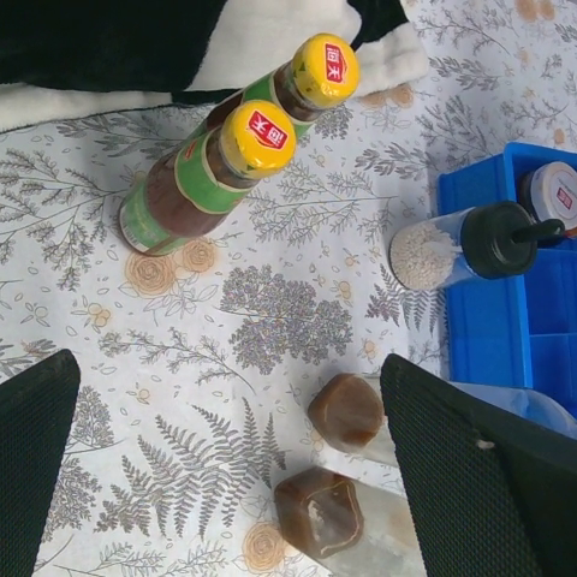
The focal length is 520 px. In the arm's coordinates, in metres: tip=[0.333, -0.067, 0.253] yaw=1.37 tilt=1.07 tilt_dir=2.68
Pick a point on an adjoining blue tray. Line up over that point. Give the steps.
Adjoining blue tray: at (527, 348)
Going straight down, the gripper lands at: (86, 363)
Offset right in the image ≈ 0.346 m
Offset up in the image ≈ 0.015 m
Image right, in the arm's axes = (cos(yaw), sin(yaw)) = (cos(1.37), sin(1.37)) = (0.199, 0.980)
Image up, in the arm's axes = (-sin(yaw), cos(yaw)) = (-0.980, 0.199)
Move = offset right · image right + offset up · image up = 0.346 · (0.199, 0.980) + 0.015 · (-0.980, 0.199) = (0.054, 0.342) m
Goal = tip + move = (0.333, -0.067) + (0.054, 0.342) = (0.387, 0.275) m
Distance to move = √(0.054² + 0.342²) = 0.346 m
Lined up to begin with (within 0.02 m)? 0.346 ≥ 0.02, so no
